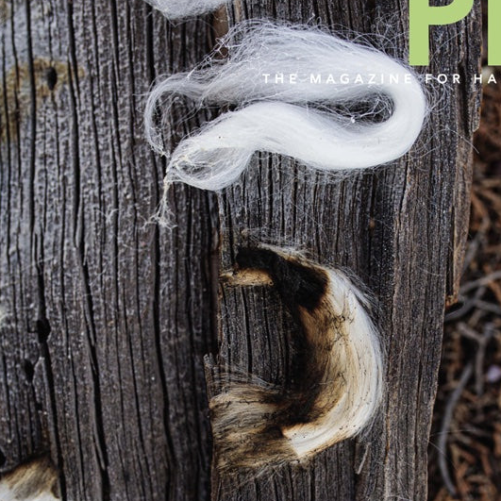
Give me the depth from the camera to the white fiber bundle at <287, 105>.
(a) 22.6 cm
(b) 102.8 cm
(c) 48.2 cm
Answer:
(c)
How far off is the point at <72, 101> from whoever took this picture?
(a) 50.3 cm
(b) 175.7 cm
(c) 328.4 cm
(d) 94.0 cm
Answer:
(a)
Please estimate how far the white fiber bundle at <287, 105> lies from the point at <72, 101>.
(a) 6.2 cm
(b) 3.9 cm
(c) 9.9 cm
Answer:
(c)
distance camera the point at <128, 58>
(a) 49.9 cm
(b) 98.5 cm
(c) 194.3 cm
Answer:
(a)
